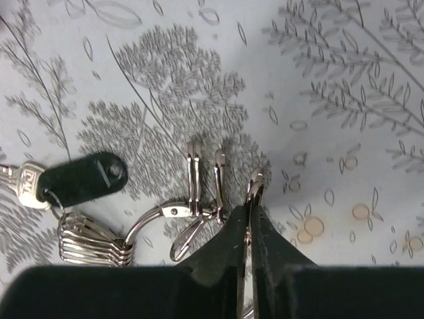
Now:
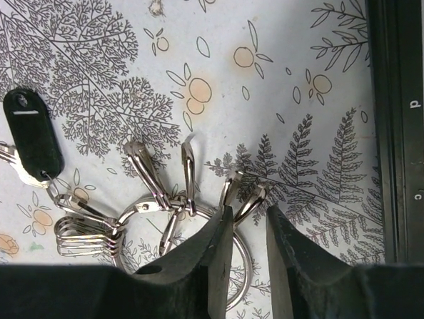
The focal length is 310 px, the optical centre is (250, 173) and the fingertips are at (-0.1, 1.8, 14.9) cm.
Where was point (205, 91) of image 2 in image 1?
[318, 228]
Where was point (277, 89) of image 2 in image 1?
[379, 240]
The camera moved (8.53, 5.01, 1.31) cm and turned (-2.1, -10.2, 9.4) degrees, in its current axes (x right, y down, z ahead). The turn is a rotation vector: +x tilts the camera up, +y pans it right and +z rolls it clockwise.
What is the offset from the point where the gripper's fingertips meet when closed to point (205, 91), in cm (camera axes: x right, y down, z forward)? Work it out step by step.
Same point in image 1: (318, 228)
Lens distortion: small
With the camera's turn undone = (318, 228) rotated by (2.1, 10.2, -9.4) degrees = (386, 202)
Parallax in x = 386 − 205 = 181 px
Pixels from centre = 386 − 250 = 136 px
Depth = (focal length × move right − pixels from centre × move ahead) ÷ parallax = (310 × 8.53 − 136 × 1.31) ÷ 181 = (2644.3 − 178.16) ÷ 181 = 2466.14 ÷ 181 = 13.6 cm
Right of the camera = (x − centre x) × depth ÷ focal length = (205 − 250) × 13.6 ÷ 310 = -2.0 cm
Down from the camera = (y − centre y) × depth ÷ focal length = (91 − 173) × 13.6 ÷ 310 = -3.6 cm
Offset = (right, down, depth) − fingertips = (-2.0, -3.6, 13.6) − (-0.1, 1.8, 14.9) = (-1.9, -5.4, -1.3) cm
Between the fingers? no
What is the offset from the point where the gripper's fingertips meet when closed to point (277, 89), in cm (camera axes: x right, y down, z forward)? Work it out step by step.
Same point in image 1: (379, 240)
Lens distortion: small
With the camera's turn undone = (379, 240) rotated by (2.1, 10.2, -9.4) degrees = (458, 206)
Parallax in x = 458 − 277 = 181 px
Pixels from centre = 458 − 250 = 208 px
Depth = (focal length × move right − pixels from centre × move ahead) ÷ parallax = (310 × 8.53 − 208 × 1.31) ÷ 181 = (2644.3 − 272.48) ÷ 181 = 2371.82 ÷ 181 = 13.1 cm
Right of the camera = (x − centre x) × depth ÷ focal length = (277 − 250) × 13.1 ÷ 310 = 1.1 cm
Down from the camera = (y − centre y) × depth ÷ focal length = (89 − 173) × 13.1 ÷ 310 = -3.5 cm
Offset = (right, down, depth) − fingertips = (1.1, -3.5, 13.1) − (-0.1, 1.8, 14.9) = (1.2, -5.3, -1.8) cm
Between the fingers? no
